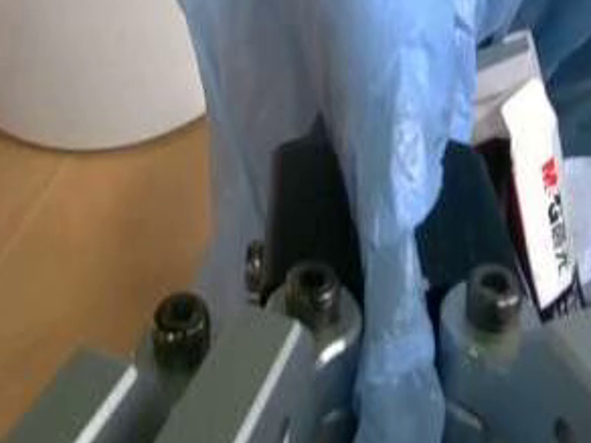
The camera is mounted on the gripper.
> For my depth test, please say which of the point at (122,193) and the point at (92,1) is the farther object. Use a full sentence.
Comparing the point at (122,193) with the point at (92,1), the object at greater depth is the point at (122,193).
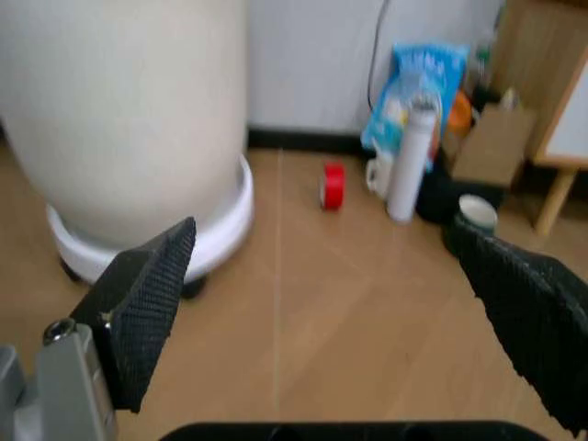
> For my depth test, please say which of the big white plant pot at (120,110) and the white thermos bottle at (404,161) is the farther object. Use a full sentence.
Comparing the big white plant pot at (120,110) with the white thermos bottle at (404,161), the object at greater depth is the white thermos bottle.
